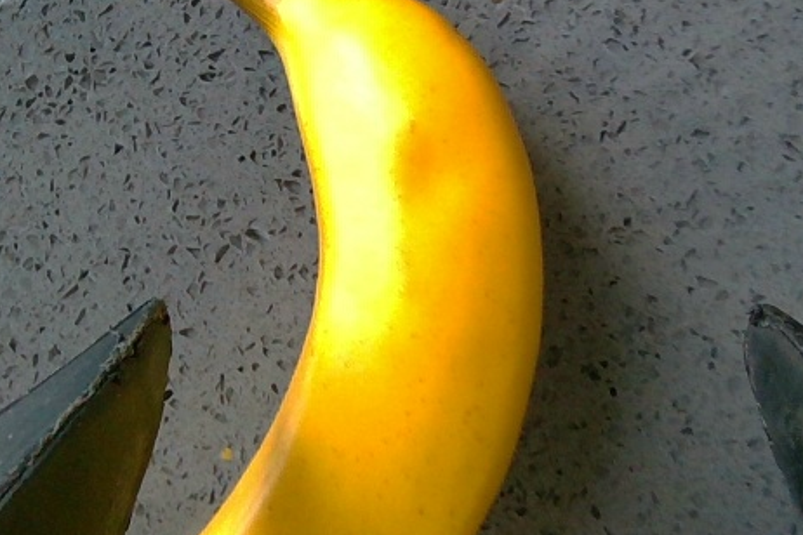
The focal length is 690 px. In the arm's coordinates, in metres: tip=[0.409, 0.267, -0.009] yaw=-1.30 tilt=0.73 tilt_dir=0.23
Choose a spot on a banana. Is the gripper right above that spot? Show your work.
Banana: pixel (376, 473)
Where the gripper would land: (455, 322)
Offset right in the image: about -0.011 m
Offset up in the image: about -0.022 m
Image right, in the arm's axes = (cos(yaw), sin(yaw)) = (cos(-1.30), sin(-1.30)) = (0.267, -0.964)
Image up, in the arm's axes = (-sin(yaw), cos(yaw)) = (0.964, 0.267)
Move = offset right * image right + offset up * image up = -0.011 * (0.267, -0.964) + (-0.022) * (0.964, 0.267) = (-0.024, 0.005) m
Target = tip + move = (0.409, 0.267) + (-0.024, 0.005) = (0.385, 0.272) m
Distance to move = sqrt((-0.024)^2 + 0.005^2) = 0.025 m
Lined up (within 0.02 m)? 0.025 >= 0.02, so no
